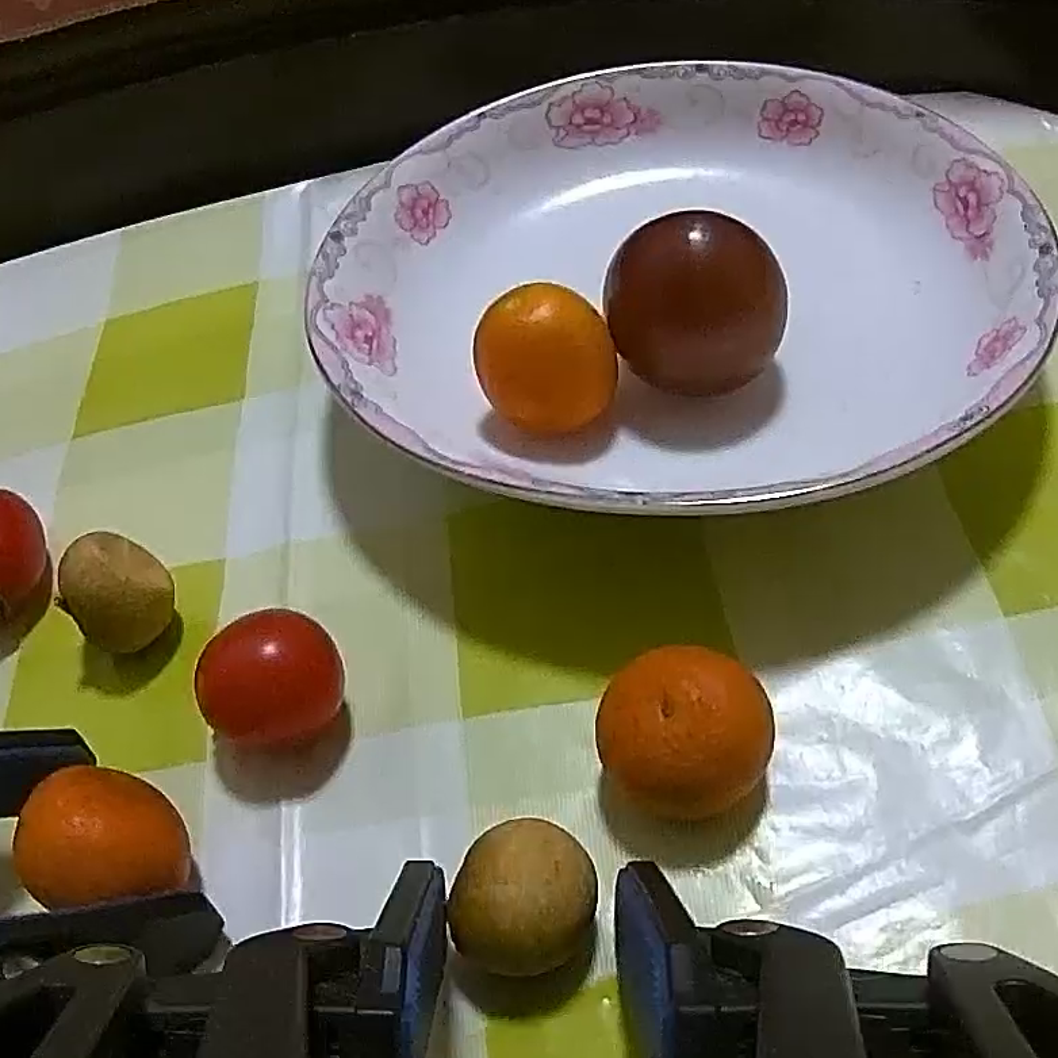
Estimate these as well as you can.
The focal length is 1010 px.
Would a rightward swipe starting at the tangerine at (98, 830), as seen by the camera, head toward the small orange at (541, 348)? yes
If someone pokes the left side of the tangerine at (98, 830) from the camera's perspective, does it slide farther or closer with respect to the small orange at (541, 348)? closer
